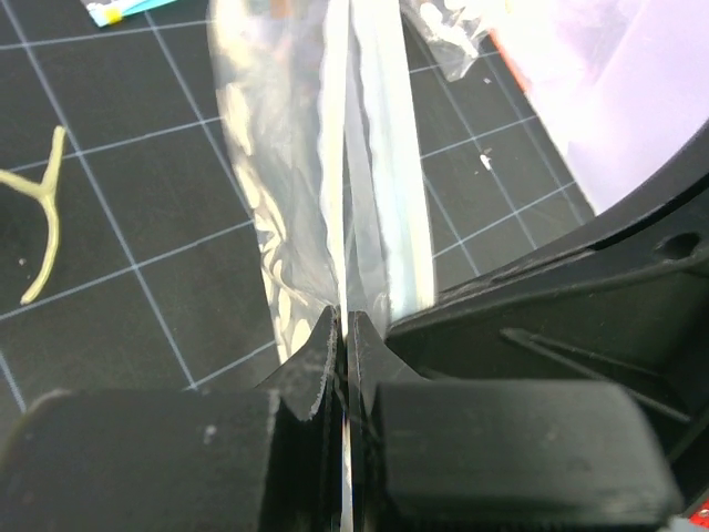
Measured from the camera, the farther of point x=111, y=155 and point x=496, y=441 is point x=111, y=155.
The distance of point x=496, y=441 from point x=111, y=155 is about 0.42 metres.
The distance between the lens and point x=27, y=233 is 0.33 metres.
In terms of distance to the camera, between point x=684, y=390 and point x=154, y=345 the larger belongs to point x=154, y=345.
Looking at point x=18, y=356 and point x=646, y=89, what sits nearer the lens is point x=18, y=356.
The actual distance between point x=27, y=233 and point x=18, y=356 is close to 0.09 metres.
